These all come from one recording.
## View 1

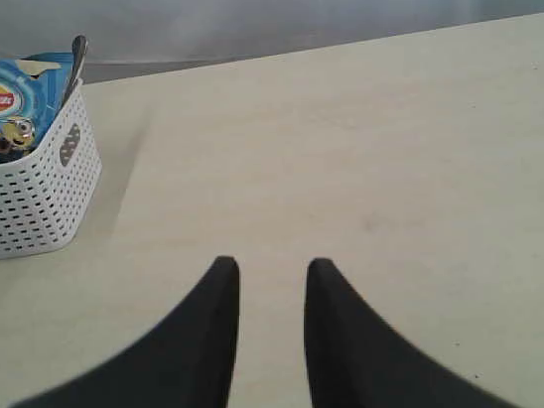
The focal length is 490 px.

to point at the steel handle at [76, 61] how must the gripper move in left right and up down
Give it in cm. 16.4 left, 0.9 up
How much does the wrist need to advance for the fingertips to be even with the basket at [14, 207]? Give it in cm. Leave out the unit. 23.3
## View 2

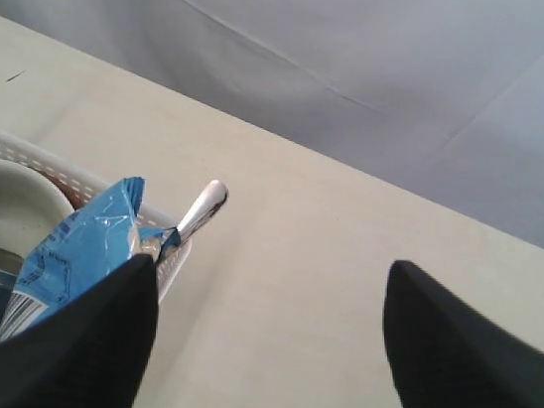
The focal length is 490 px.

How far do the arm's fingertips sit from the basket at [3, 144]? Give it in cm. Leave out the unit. 27.9
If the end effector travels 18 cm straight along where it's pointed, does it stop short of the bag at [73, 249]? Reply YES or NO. NO
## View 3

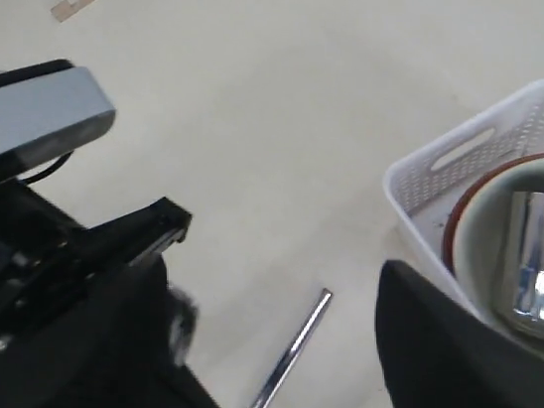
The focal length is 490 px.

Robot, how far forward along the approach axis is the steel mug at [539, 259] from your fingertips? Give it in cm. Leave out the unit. 14.9
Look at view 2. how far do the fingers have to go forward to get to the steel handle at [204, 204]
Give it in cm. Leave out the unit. 18.8
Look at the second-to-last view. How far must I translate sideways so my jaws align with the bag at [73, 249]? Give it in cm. 8.5 left
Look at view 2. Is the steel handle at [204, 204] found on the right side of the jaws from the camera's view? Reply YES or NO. NO
